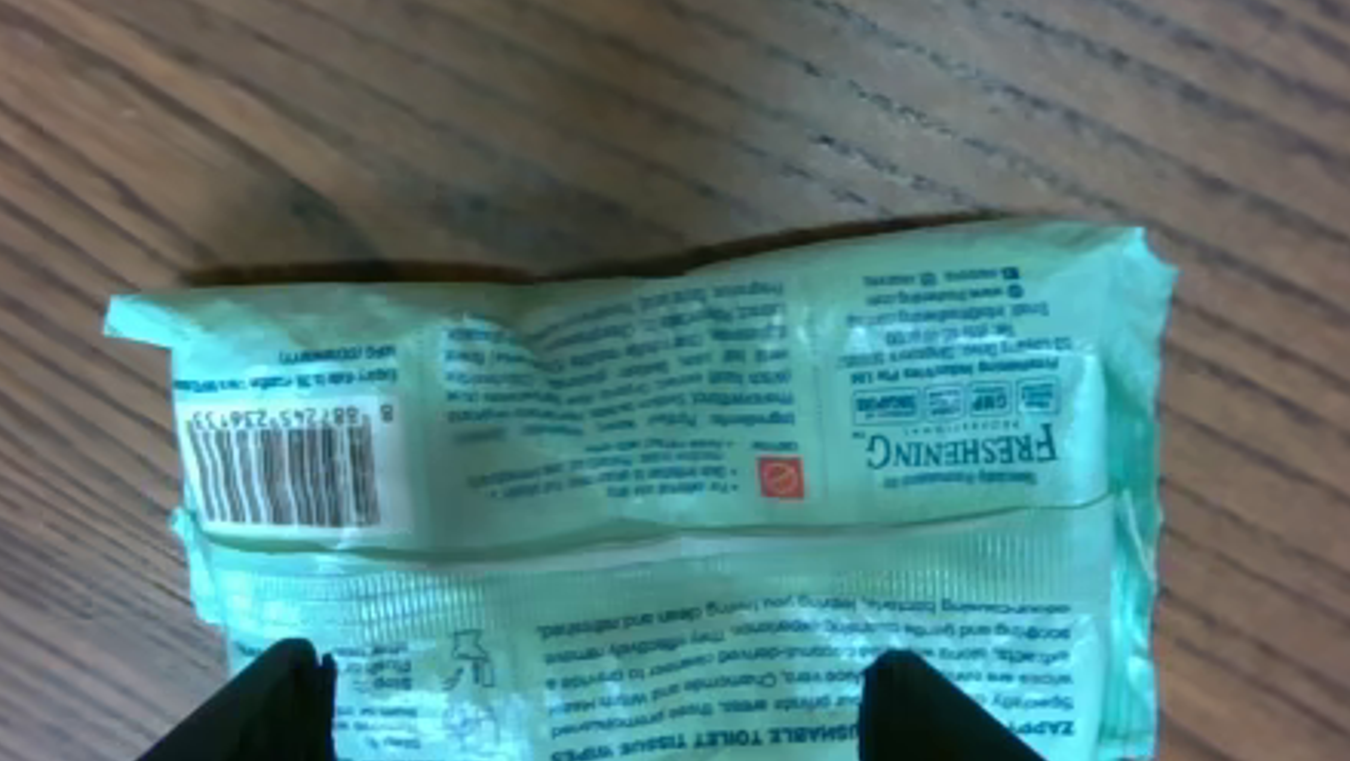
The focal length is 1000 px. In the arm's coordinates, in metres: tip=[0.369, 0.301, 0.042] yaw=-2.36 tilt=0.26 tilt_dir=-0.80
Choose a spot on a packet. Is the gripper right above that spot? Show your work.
Packet: at (602, 501)
Spot straight below the gripper: (622, 599)
Error right in the picture ≈ -0.002 m
Error up in the picture ≈ 0.012 m
Picture right, in the arm's axes = (cos(yaw), sin(yaw)) = (cos(-2.36), sin(-2.36)) = (-0.710, -0.704)
Picture up, in the arm's axes = (-sin(yaw), cos(yaw)) = (0.704, -0.710)
Move = error right × picture right + error up × picture up = -0.002 × (-0.710, -0.704) + 0.012 × (0.704, -0.710) = (0.010, -0.007) m
New position = tip + move = (0.369, 0.301) + (0.010, -0.007) = (0.379, 0.294) m
Distance to move = √(0.010² + (-0.007)²) = 0.012 m
Lined up (within 0.02 m)? 0.012 < 0.02, so yes
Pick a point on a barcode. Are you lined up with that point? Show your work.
Barcode: at (280, 474)
Spot straight below the gripper: (622, 599)
Error right in the picture ≈ -0.040 m
Error up in the picture ≈ 0.014 m
Picture right, in the arm's axes = (cos(yaw), sin(yaw)) = (cos(-2.36), sin(-2.36)) = (-0.710, -0.704)
Picture up, in the arm's axes = (-sin(yaw), cos(yaw)) = (0.704, -0.710)
Move = error right × picture right + error up × picture up = -0.040 × (-0.710, -0.704) + 0.014 × (0.704, -0.710) = (0.038, 0.018) m
New position = tip + move = (0.369, 0.301) + (0.038, 0.018) = (0.407, 0.319) m
Distance to move = √(0.038² + 0.018²) = 0.042 m
Lined up (within 0.02 m)? 0.042 ≥ 0.02, so no
